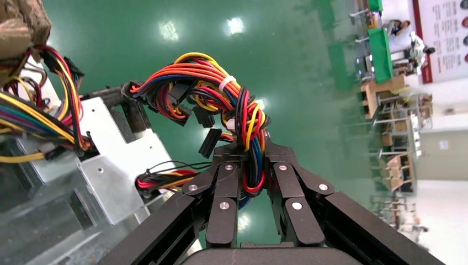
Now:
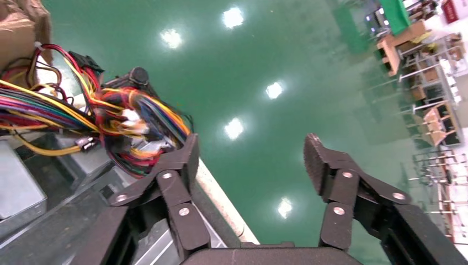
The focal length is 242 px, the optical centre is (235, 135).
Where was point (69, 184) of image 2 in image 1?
[26, 191]
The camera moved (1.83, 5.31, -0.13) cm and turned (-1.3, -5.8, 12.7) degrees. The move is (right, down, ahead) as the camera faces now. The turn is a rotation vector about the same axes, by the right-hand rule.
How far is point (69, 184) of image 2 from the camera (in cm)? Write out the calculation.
In image 1: (26, 191)
Lens distortion: small
Without the rotation = (26, 191) rotated by (1.3, 5.8, -12.7) degrees = (81, 220)
Disparity in y = 220 − 184 = 36 px
Pixels from centre = 220 − 135 = 85 px
Depth = (focal length × move down − pixels from centre × move ahead) / disparity = (242 × 5.31 − 85 × (-0.13)) / 36 = (1285.02 − (-11.05)) / 36 = 1296.07 / 36 = 36.0 cm
